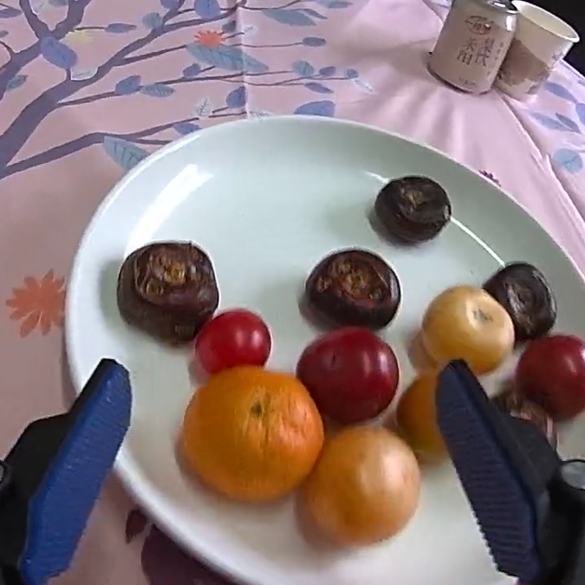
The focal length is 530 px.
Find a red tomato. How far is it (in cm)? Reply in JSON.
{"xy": [349, 369], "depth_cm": 18.7}
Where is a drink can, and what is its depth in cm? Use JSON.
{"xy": [470, 48], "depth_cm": 43.9}
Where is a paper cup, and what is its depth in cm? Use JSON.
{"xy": [542, 41], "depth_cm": 43.3}
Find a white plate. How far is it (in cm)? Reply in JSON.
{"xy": [268, 193], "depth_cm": 28.5}
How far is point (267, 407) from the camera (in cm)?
16.3
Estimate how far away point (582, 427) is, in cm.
20.8
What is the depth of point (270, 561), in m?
0.15
